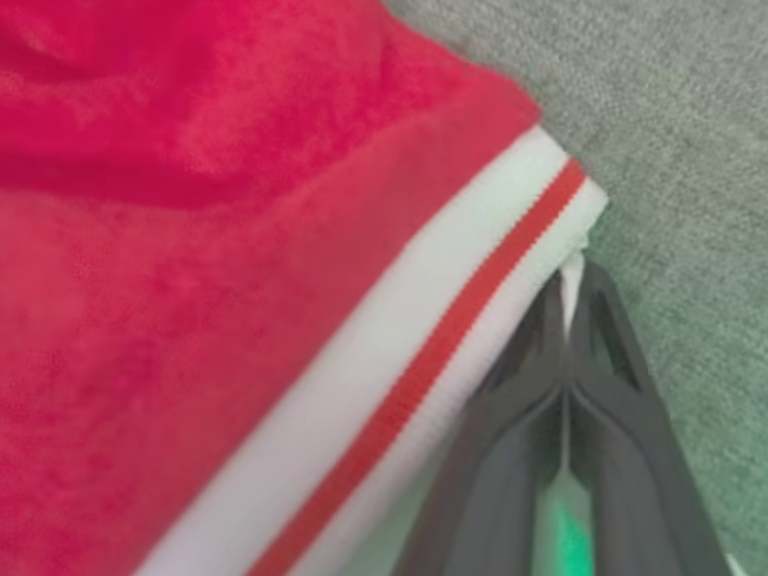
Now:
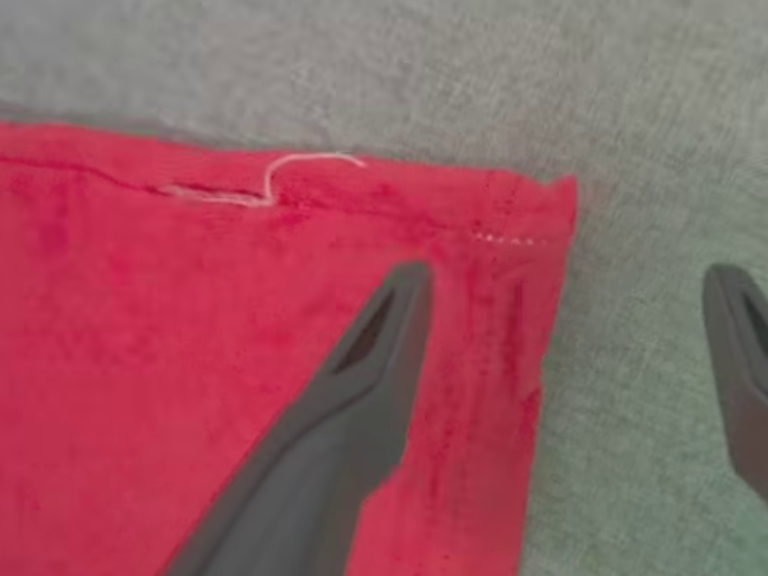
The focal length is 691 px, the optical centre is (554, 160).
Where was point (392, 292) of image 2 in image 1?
moved
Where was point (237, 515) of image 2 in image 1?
on the gripper
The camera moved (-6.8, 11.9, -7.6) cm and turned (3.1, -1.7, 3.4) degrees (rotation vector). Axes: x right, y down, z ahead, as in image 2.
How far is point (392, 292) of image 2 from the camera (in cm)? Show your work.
Match in image 1: it moved, so can't triangulate
Estimated depth ≈ 9.5 cm
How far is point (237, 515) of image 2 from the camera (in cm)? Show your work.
Match in image 1: it moves with the camera, so can't triangulate
Estimated depth ≈ 6.3 cm
